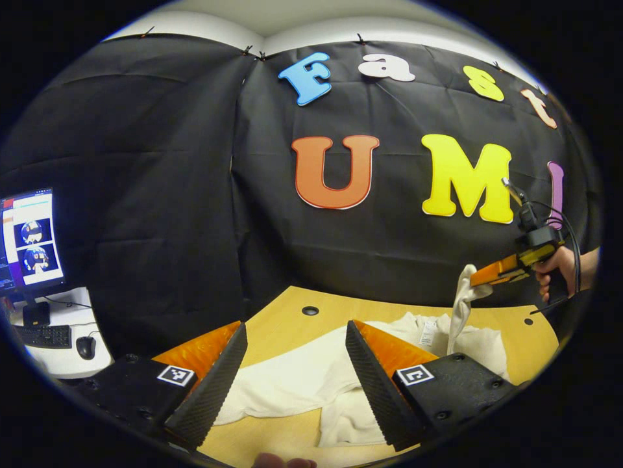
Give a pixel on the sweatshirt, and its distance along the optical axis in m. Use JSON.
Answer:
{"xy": [302, 380], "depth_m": 0.293}

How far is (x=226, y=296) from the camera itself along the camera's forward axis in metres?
0.765

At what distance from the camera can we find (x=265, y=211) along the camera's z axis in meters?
0.740

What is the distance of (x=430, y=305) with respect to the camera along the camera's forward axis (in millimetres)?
593

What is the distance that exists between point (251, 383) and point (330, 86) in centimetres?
101.6

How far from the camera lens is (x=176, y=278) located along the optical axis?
62.6cm

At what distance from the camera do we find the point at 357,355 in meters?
0.110

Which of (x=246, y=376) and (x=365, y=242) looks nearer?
(x=246, y=376)

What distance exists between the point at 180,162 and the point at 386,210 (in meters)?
0.725

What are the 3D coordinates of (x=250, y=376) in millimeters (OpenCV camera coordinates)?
(-111, 301, 289)

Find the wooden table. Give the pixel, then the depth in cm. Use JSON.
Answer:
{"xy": [276, 319], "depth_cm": 51.6}

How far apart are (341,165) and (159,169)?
0.626 metres

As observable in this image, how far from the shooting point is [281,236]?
0.746 metres

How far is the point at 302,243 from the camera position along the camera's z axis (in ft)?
2.412

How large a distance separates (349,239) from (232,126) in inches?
26.80

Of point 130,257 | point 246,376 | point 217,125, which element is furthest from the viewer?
point 217,125

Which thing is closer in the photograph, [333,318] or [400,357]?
[400,357]

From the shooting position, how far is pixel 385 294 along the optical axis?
2.135ft

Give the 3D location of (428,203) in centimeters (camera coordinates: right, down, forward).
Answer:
(36.0, -10.6, 55.9)
